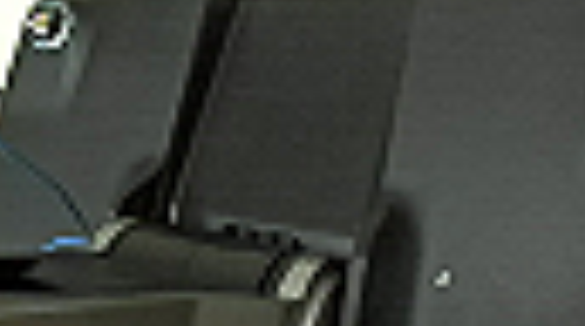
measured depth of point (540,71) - 44 centimeters
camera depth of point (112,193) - 54 centimeters
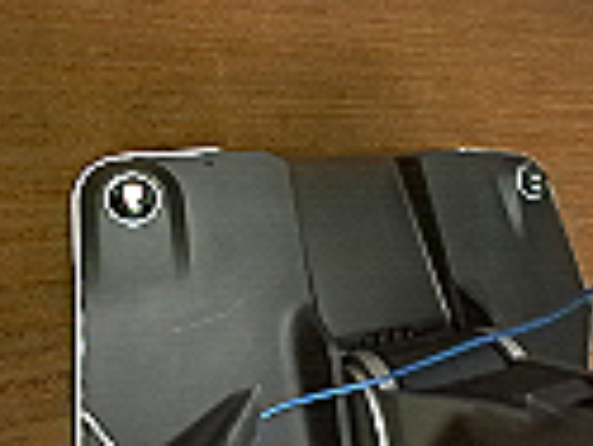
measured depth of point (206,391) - 42 centimeters
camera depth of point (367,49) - 83 centimeters
